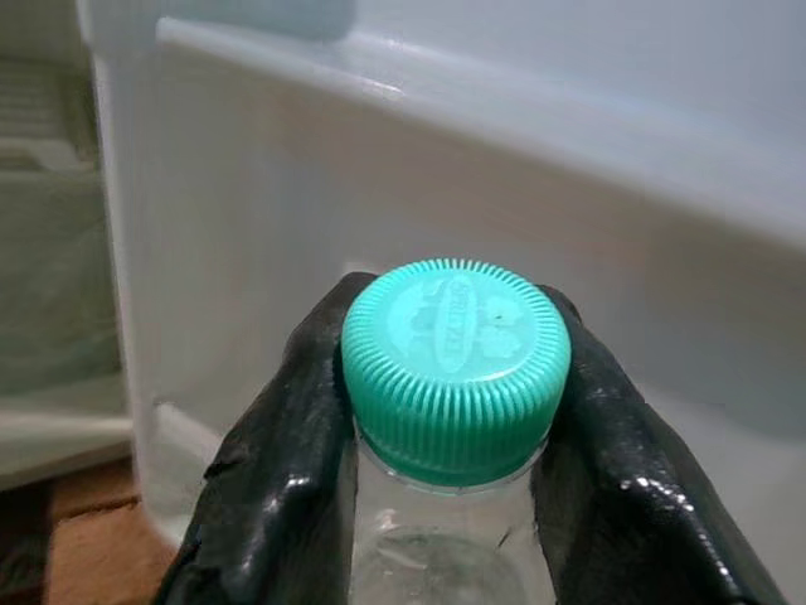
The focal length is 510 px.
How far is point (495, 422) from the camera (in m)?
0.062
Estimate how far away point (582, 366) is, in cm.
6.9
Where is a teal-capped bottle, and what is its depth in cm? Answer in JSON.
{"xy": [457, 347], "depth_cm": 6.7}
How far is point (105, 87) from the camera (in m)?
0.203
